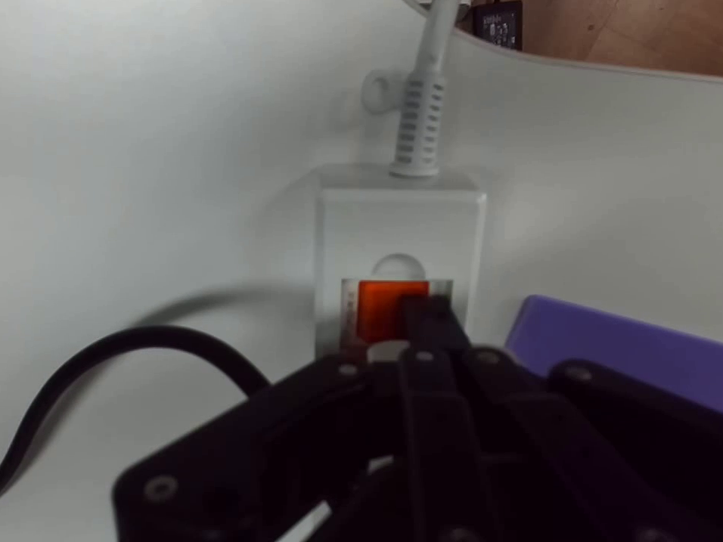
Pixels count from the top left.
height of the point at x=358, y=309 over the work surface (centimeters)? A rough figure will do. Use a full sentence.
Relative to the work surface, the height of the point at x=358, y=309 is 4 centimeters.
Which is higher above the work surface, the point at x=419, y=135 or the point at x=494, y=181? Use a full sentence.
The one that's higher is the point at x=419, y=135.
